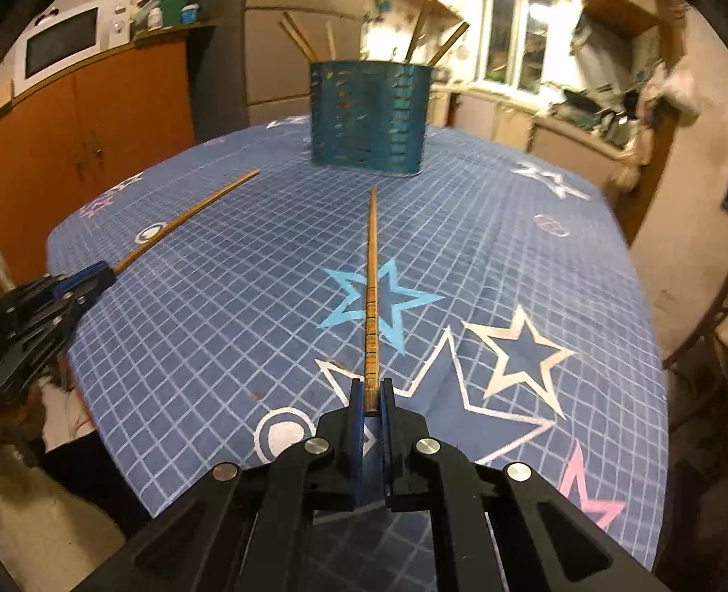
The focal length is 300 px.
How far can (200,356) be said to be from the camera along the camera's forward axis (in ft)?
0.458

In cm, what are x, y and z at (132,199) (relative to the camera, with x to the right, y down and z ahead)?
(-33.3, -14.3, 31.7)

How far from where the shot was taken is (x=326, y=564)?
7.4 cm

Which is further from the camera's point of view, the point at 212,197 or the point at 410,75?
the point at 212,197

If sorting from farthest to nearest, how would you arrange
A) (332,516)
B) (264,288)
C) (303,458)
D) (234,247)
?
(234,247) > (264,288) > (332,516) > (303,458)

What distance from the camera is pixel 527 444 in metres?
0.108

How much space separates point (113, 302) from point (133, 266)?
0.148 feet

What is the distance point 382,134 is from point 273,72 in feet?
2.485

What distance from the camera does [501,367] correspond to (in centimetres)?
14.1

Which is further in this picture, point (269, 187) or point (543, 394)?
point (269, 187)

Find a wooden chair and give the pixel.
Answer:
(710,329)

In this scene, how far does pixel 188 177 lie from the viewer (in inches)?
13.99

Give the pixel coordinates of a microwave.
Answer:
[66, 40]

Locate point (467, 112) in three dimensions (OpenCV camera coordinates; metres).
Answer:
(0.974, -1.769, 2.334)

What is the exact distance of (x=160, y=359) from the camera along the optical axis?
136 millimetres

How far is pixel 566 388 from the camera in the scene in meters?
0.130

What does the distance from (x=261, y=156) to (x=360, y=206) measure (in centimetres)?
24.1

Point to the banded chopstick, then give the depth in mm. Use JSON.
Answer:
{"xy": [372, 271], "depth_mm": 194}

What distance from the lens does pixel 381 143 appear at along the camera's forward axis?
12.19 inches

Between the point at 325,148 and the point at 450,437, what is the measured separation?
13.44 inches

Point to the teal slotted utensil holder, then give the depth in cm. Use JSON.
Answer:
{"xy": [368, 120], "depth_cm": 29.6}
